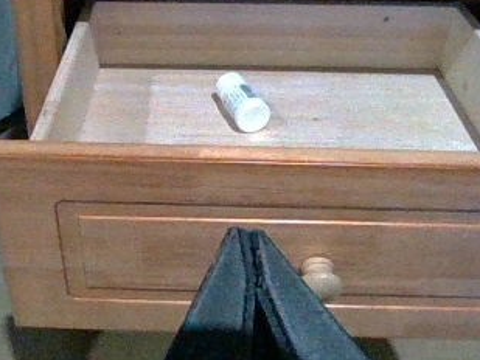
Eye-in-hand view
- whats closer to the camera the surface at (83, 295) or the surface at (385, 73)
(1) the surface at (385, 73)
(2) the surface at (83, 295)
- (2)
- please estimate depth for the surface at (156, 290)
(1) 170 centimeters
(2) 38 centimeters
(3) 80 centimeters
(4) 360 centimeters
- (2)
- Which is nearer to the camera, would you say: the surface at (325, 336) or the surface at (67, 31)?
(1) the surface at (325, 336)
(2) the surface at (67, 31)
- (1)
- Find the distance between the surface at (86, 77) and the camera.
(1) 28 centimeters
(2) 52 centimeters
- (2)
